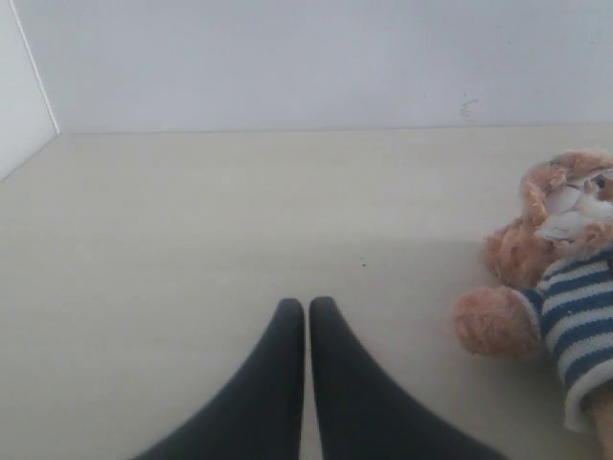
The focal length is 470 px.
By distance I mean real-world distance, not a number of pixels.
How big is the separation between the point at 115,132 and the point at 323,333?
26.51 inches

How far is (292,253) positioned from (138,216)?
0.184 metres

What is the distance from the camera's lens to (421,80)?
63.0 cm

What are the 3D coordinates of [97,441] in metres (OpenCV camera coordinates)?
(-0.128, 0.143, 0.293)

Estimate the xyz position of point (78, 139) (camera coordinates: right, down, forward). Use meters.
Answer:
(-0.330, -0.101, 0.693)

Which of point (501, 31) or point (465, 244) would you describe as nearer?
point (465, 244)

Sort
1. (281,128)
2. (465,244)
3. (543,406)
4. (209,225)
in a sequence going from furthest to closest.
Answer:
(281,128) → (209,225) → (465,244) → (543,406)

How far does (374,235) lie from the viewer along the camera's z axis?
0.462 metres

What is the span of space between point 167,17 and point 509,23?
423 millimetres

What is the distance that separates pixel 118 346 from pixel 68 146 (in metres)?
0.417

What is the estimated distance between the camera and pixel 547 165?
0.352 m

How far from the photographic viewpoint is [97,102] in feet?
2.186

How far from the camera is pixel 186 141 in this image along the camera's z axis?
26.43 inches

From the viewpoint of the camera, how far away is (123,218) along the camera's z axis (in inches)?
20.01

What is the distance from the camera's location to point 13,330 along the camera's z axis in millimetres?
376

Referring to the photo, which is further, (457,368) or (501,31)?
(501,31)

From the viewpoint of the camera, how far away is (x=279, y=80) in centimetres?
63.7
